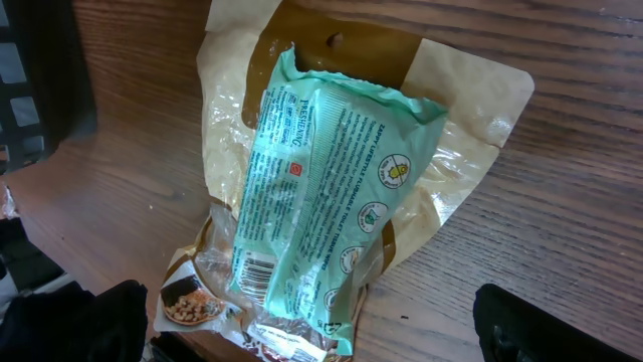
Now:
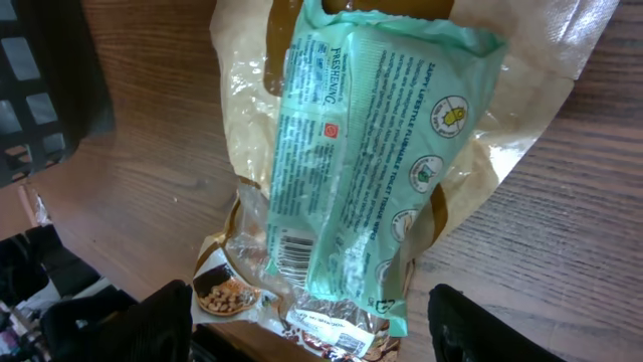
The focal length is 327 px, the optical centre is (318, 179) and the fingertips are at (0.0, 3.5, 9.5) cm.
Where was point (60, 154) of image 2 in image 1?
[39, 155]
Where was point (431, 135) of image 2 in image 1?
[378, 185]
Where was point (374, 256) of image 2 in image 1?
[324, 284]
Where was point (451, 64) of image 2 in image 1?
[398, 127]
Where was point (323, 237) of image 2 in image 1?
[282, 262]
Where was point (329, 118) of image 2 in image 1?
[294, 158]
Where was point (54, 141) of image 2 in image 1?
[34, 143]
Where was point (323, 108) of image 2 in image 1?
[290, 149]
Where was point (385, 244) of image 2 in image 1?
[333, 274]
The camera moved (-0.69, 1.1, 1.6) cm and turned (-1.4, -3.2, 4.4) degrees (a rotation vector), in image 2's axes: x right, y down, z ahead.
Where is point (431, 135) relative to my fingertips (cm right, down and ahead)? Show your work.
Match in image 1: (378, 185)
Lens distortion: small
With the camera's turn undone = (378, 185) rotated by (1.4, 3.2, -4.4) degrees = (397, 172)
Shift in y = 172 − 135 = 37 px
Pixels from centre = 172 − 179 = -7 px
Depth = (focal length × move down − pixels from centre × move ahead) / shift = (327 × 1.1 − (-7) × 1.6) / 37 = (359.7 − (-11.2)) / 37 = 370.9 / 37 = 10.0 cm
Right of the camera = (x − centre x) × depth / focal length = (431 − 318) × 10.0 / 327 = 3.5 cm
Down from the camera = (y − centre y) × depth / focal length = (135 − 179) × 10.0 / 327 = -1.3 cm
From the fingertips = (right, down, depth) − fingertips = (3.5, -1.3, 10.0) − (0.0, 3.5, 9.5) = (3.5, -4.8, 0.5) cm
Is that point where the fingertips would close? no
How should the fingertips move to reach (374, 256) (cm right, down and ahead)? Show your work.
Match in image 1: (324, 284)
Lens distortion: small
With the camera's turn undone = (324, 284) rotated by (1.4, 3.2, -4.4) degrees = (350, 274)
Shift in x = 350 − 374 = -24 px
Pixels from centre = 350 − 318 = 32 px
Depth = (focal length × move right − pixels from centre × move ahead) / shift = (327 × (-0.69) − 32 × 1.6) / (-24) = (-225.63 − 51.2) / (-24) = -276.83 / (-24) = 11.5 cm
Right of the camera = (x − centre x) × depth / focal length = (374 − 318) × 11.5 / 327 = 2.0 cm
Down from the camera = (y − centre y) × depth / focal length = (256 − 179) × 11.5 / 327 = 2.7 cm
From the fingertips = (right, down, depth) − fingertips = (2.0, 2.7, 11.5) − (0.0, 3.5, 9.5) = (2.0, -0.8, 2.0) cm
Is that point where the fingertips would close? no
